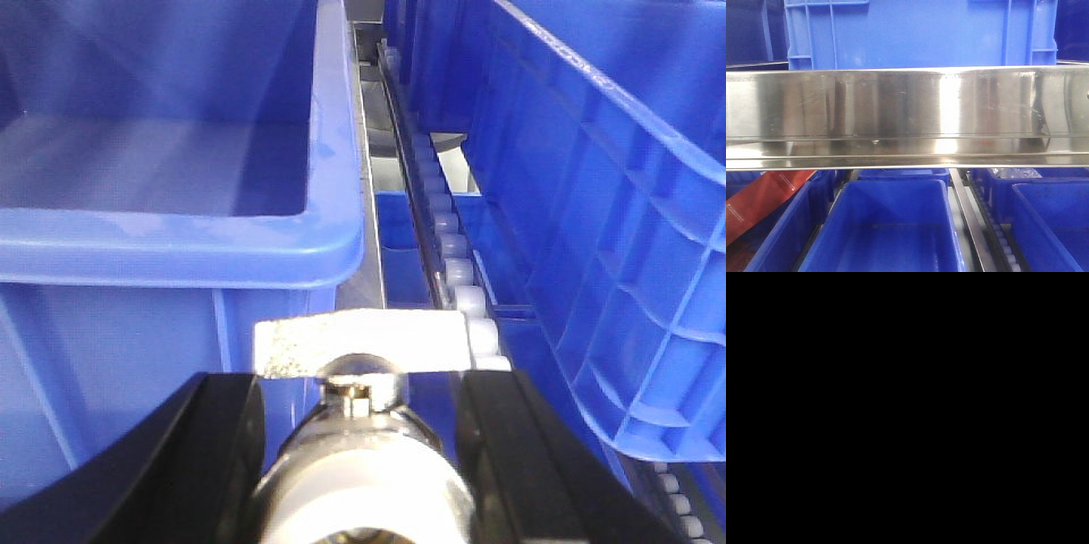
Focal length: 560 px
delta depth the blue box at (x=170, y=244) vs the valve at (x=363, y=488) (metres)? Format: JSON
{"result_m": 0.078}
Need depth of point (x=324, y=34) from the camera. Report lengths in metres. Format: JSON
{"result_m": 0.309}
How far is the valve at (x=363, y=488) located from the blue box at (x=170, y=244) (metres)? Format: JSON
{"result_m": 0.100}
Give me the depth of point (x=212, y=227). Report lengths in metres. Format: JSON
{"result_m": 0.162}
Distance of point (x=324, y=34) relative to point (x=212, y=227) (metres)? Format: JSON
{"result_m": 0.187}
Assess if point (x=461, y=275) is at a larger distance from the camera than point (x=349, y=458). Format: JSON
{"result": true}
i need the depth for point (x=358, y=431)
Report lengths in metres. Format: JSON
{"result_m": 0.090}
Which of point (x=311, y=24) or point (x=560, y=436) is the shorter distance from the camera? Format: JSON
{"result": "point (x=560, y=436)"}
